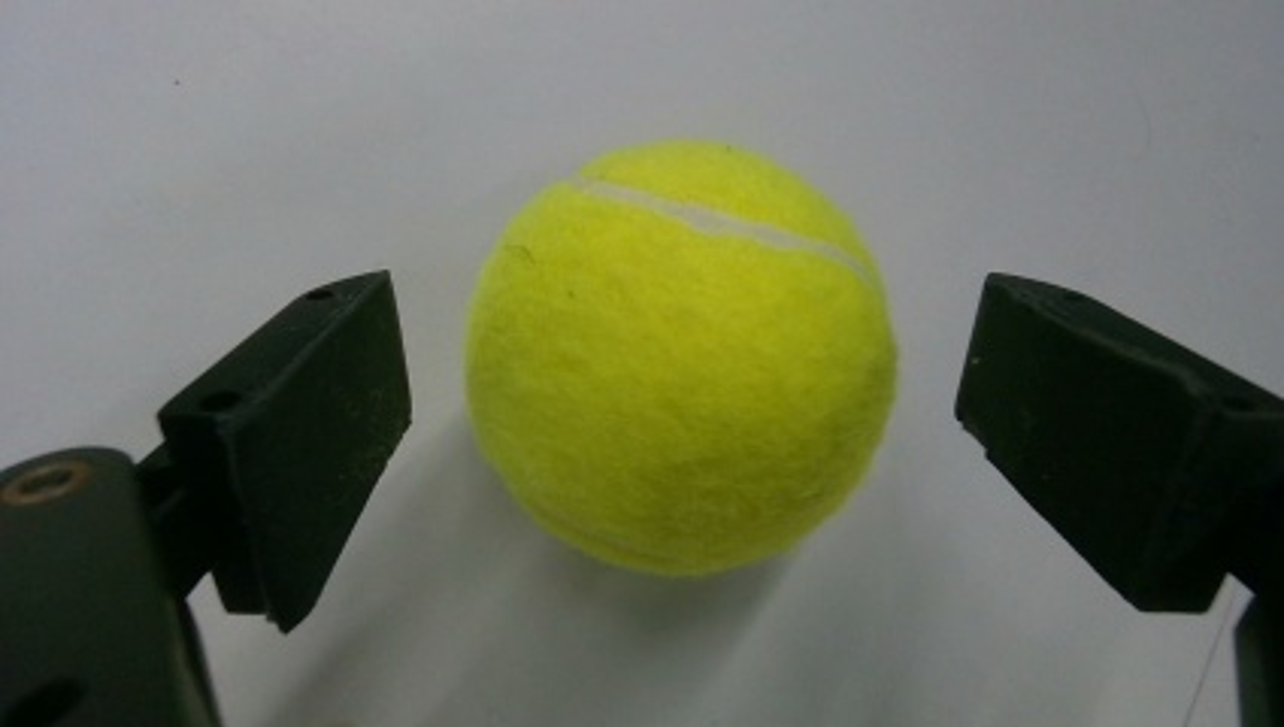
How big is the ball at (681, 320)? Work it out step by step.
Real size: about 6.0 cm
Opposite edges: (681, 140), (681, 574)
Size in pixels = 574 - 140 = 434 px
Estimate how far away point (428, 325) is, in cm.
13.7
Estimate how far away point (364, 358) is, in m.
0.085
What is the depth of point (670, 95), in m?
0.175
